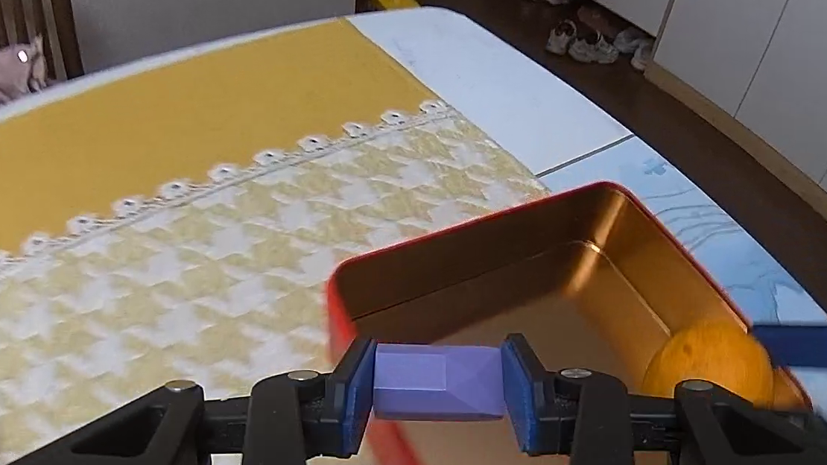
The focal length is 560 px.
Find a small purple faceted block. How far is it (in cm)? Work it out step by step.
Pixel: (436, 383)
Endpoints: (438, 420), (440, 346)
Apparent span = sqrt((440 - 438)**2 + (420 - 346)**2) = 74 px
Real span ~ 2.0 cm
Distance from the camera = focal length * real span / apparent span = 560 * 2.0 / 74 = 15.1 cm
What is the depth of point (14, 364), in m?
0.24
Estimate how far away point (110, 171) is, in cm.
35.0
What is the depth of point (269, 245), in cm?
32.8
